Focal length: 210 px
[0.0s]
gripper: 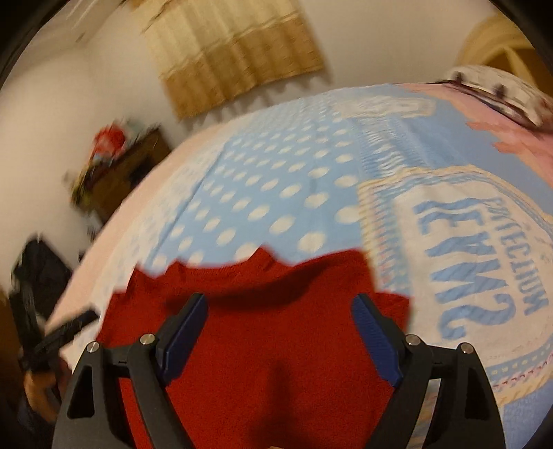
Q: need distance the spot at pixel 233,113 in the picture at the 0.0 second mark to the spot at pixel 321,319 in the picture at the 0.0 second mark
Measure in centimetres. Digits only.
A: 208.6
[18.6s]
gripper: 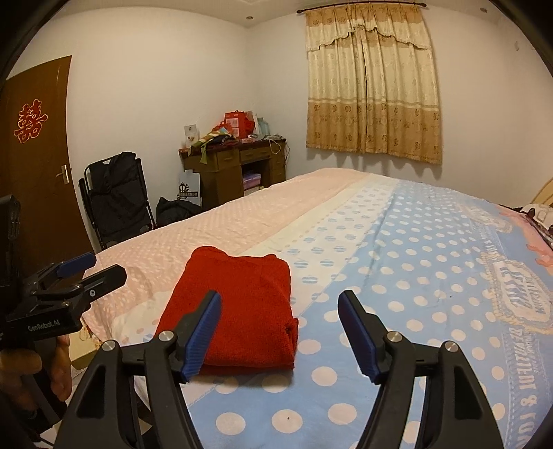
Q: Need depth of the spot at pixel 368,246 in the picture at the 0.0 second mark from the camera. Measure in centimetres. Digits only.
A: 20.5
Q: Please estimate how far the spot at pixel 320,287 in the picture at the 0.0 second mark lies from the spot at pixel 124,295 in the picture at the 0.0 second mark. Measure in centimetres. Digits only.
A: 31.4
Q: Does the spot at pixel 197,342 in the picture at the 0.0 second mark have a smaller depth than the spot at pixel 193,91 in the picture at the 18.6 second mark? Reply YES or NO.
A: YES
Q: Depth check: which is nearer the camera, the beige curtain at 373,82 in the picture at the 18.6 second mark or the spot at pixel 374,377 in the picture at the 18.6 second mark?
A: spot at pixel 374,377 in the picture at the 18.6 second mark
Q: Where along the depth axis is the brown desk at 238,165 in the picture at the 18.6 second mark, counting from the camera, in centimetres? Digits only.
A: 193.8
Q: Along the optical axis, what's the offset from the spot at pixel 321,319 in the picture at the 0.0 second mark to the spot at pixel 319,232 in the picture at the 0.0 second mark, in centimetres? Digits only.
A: 7.5
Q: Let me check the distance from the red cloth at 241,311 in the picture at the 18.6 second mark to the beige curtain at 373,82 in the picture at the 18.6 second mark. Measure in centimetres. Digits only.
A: 233.2
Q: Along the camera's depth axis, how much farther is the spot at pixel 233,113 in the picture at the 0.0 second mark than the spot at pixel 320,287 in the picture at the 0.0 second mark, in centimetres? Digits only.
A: 156.9
